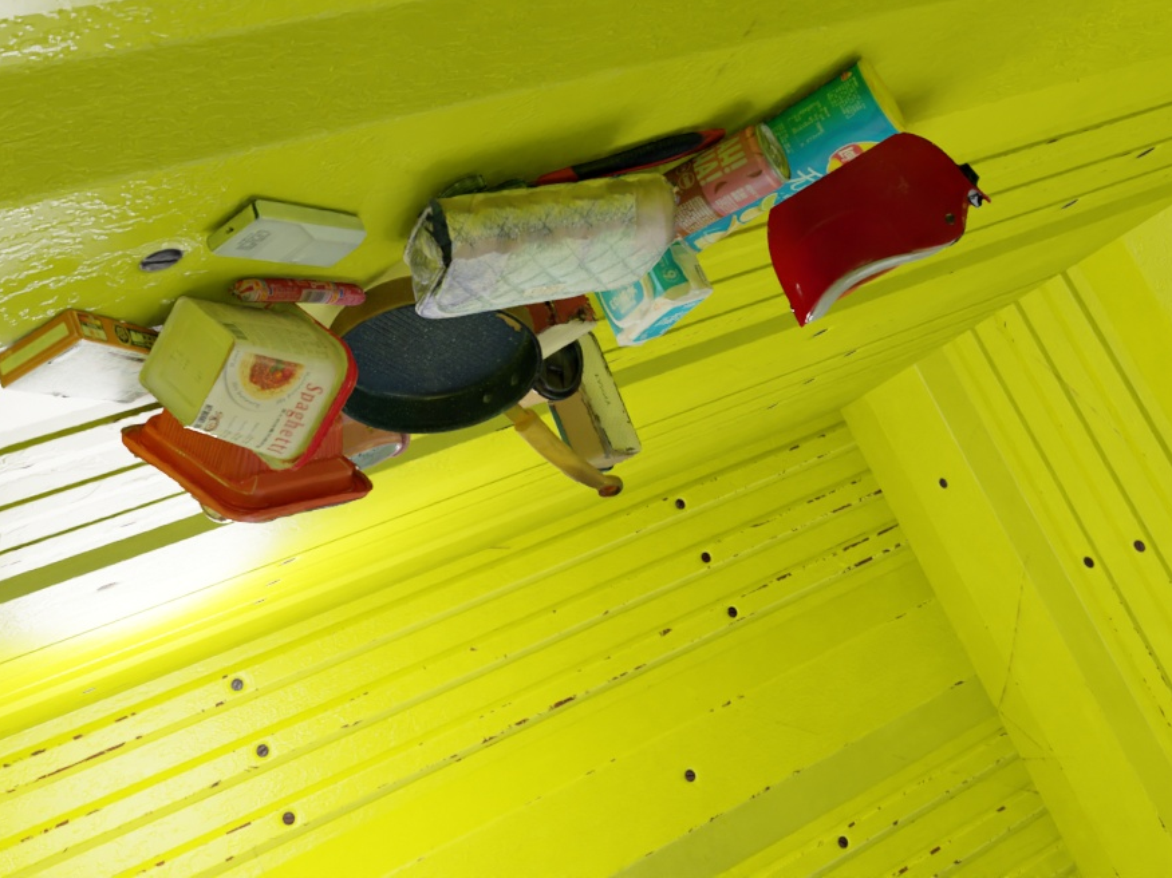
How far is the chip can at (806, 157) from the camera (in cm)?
107.8
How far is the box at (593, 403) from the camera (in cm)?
145.7
